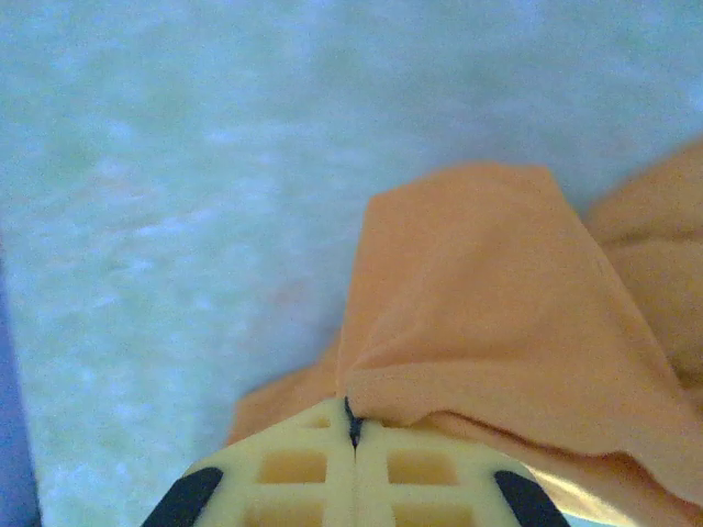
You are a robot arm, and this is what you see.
point <285, 56> z-depth (centimeters) = 25.4
depth to point <597, 142> (centimeters) = 21.8
point <69, 435> range from camera (centimeters) = 36.6
more distant: point <69, 77> or point <595, 170> = point <69, 77>
point <137, 17> distance from viewpoint (centimeters) = 27.6
depth to point <222, 55> (centimeters) = 26.5
dist point <69, 435> to point <597, 142> (centimeters) = 44.7
